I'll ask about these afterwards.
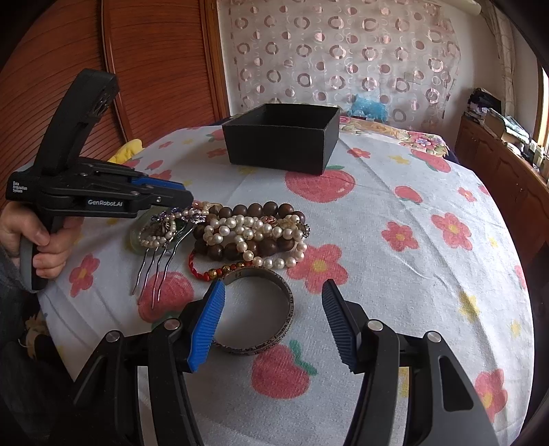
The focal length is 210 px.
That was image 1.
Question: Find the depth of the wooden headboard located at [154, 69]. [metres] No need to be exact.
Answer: 0.69

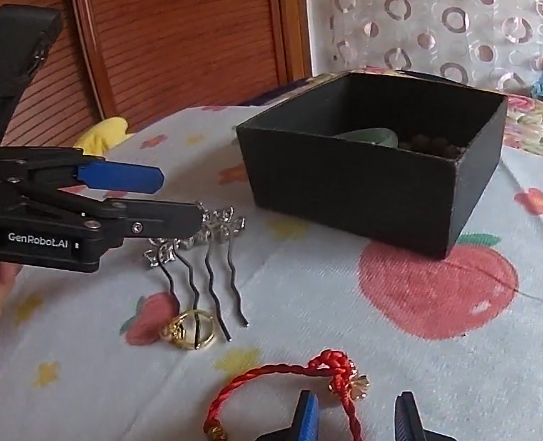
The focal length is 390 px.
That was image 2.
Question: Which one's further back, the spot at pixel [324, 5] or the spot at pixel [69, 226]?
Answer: spot at pixel [324, 5]

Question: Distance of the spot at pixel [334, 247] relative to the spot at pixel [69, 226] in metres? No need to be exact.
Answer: 0.13

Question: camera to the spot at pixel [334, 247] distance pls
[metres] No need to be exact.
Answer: 0.20

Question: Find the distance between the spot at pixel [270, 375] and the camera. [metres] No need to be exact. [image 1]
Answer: 0.10

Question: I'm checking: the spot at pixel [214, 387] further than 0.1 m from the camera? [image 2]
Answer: yes

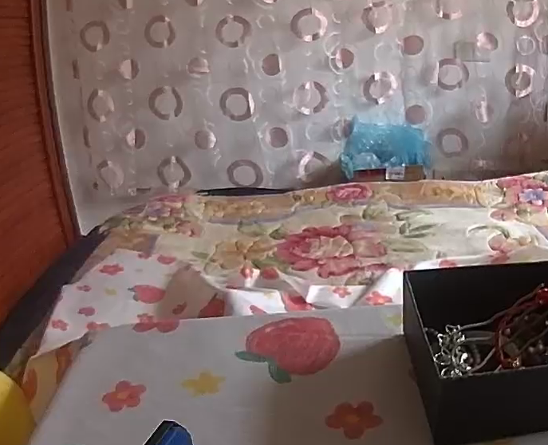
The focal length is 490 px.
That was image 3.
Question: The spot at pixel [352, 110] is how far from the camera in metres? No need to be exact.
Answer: 2.11

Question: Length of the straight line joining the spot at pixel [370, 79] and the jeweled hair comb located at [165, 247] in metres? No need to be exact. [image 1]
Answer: 2.14

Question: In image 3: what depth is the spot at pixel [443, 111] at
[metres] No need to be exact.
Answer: 2.06

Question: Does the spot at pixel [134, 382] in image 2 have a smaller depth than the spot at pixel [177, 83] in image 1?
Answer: yes

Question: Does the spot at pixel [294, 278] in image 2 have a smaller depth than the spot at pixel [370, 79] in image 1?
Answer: yes

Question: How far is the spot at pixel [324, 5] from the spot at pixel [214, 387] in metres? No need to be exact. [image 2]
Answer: 2.38

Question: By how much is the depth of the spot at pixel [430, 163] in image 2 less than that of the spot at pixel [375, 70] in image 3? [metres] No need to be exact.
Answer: 1.89

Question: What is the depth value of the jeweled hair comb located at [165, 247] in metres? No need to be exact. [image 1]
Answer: 0.16

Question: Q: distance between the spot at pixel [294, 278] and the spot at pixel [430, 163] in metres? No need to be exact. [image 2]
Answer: 0.09

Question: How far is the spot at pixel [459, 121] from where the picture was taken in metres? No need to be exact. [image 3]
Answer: 2.06

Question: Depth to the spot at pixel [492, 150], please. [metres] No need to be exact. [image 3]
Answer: 2.04

